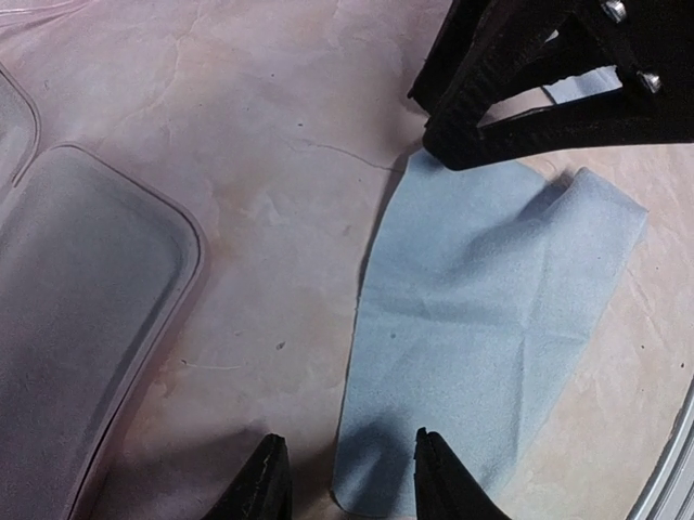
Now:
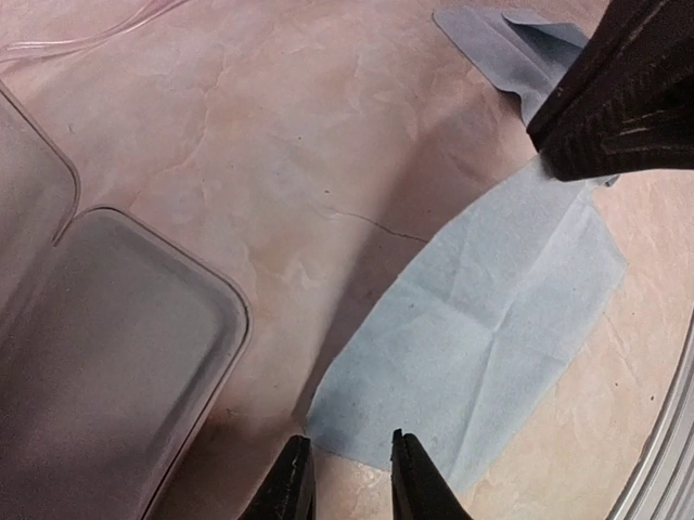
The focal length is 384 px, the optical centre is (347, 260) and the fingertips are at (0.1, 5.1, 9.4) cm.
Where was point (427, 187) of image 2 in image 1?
[411, 119]
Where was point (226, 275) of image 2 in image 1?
[183, 208]
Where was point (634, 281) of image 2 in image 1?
[656, 232]
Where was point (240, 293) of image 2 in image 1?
[194, 224]
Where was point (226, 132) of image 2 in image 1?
[196, 74]
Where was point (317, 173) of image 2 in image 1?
[290, 108]
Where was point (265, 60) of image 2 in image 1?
[240, 7]
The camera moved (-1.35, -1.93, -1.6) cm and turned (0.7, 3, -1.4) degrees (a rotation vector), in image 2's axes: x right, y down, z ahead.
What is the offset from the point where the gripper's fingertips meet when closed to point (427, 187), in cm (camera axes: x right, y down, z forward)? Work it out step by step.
In image 1: (411, 119)
Lens distortion: too large to triangulate
Estimated depth: about 14.8 cm
Right of the camera = (x - centre x) * depth / focal length = (427 - 347) * 14.8 / 384 = 3.1 cm
Down from the camera = (y - centre y) * depth / focal length = (187 - 260) * 14.8 / 384 = -2.8 cm
Offset = (right, down, depth) - fingertips = (3.1, -2.8, 14.8) - (0.1, 5.1, 9.4) = (3.0, -7.9, 5.4) cm
Between the fingers? no
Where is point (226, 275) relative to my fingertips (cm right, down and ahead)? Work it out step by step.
In image 1: (183, 208)
Lens distortion: small
With the camera's turn undone = (183, 208) rotated by (-0.7, -3, 1.4) degrees = (160, 207)
Disparity in y = 207 - 275 = -68 px
Pixels from centre = 207 - 260 = -53 px
Depth = (focal length * move down - pixels from centre * move ahead) / disparity = (384 * (-1.93) - (-53) * (-1.6)) / (-68) = (-741.12 - 84.8) / (-68) = -825.92 / (-68) = 12.1 cm
Right of the camera: about -4.0 cm
Down from the camera: about 0.5 cm
Offset = (right, down, depth) - fingertips = (-4.0, 0.5, 12.1) - (0.1, 5.1, 9.4) = (-4.1, -4.6, 2.7) cm
Between the fingers? no
